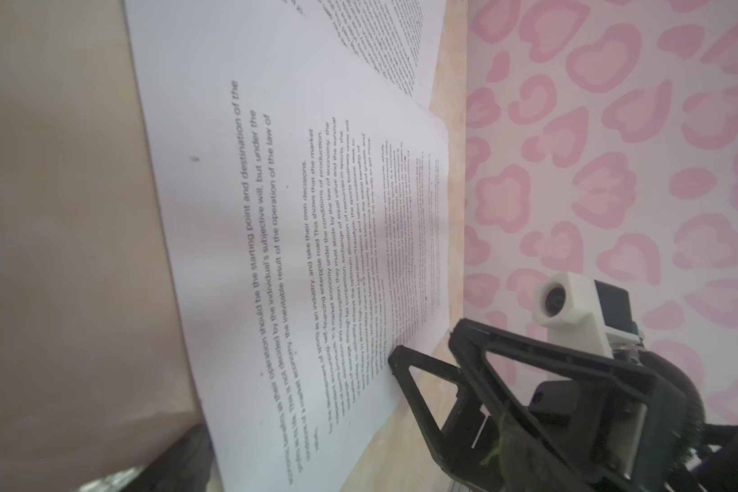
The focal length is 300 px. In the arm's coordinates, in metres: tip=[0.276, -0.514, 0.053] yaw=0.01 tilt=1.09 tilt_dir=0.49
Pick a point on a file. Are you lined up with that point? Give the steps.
File: at (306, 234)
Spot straight below the gripper: (256, 411)
Offset right in the picture ≈ 0.030 m
Offset up in the picture ≈ 0.064 m
Picture right, in the arm's axes = (cos(yaw), sin(yaw)) = (cos(0.01), sin(0.01)) = (1.000, 0.010)
Picture up, in the arm's axes = (-sin(yaw), cos(yaw)) = (-0.010, 1.000)
Move = offset right × picture right + offset up × picture up = 0.030 × (1.000, 0.010) + 0.064 × (-0.010, 1.000) = (0.029, 0.064) m
Goal = tip + move = (0.276, -0.514) + (0.029, 0.064) = (0.305, -0.450) m
Distance to move = √(0.029² + 0.064²) = 0.070 m
Lined up (within 0.02 m)? 0.070 ≥ 0.02, so no
